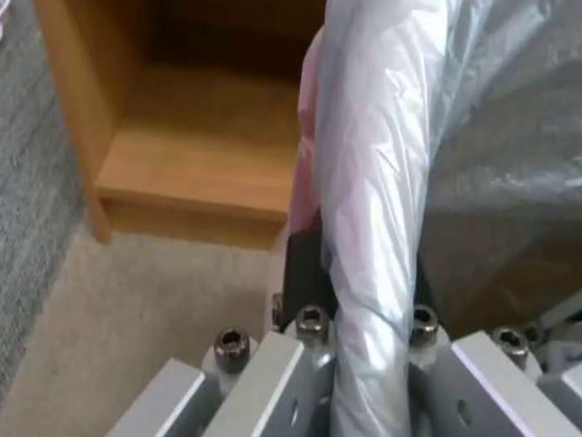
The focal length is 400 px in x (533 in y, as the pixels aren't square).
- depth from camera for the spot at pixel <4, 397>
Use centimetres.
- About 38.4 cm.
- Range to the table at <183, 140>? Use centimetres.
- 48.8 cm, roughly.
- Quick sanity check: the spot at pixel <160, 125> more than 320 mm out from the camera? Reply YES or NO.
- YES
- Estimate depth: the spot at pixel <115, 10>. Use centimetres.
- Close to 45.1 cm.
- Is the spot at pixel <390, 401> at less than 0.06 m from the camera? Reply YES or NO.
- NO
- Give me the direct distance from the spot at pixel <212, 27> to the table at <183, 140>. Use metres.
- 0.210 m
